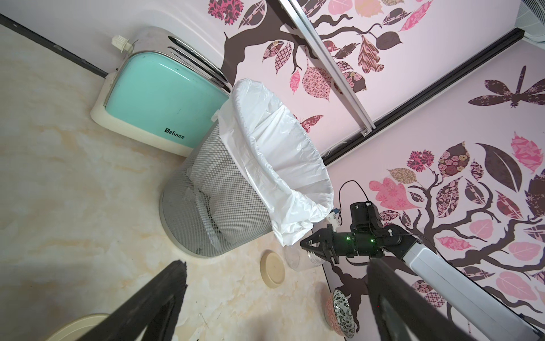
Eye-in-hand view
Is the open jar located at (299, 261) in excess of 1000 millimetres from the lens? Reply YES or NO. NO
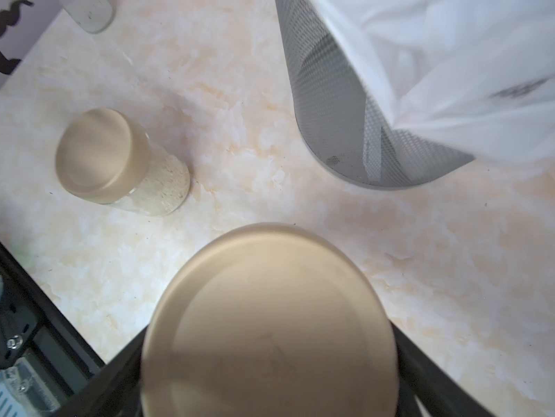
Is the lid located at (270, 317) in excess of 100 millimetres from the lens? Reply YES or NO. NO
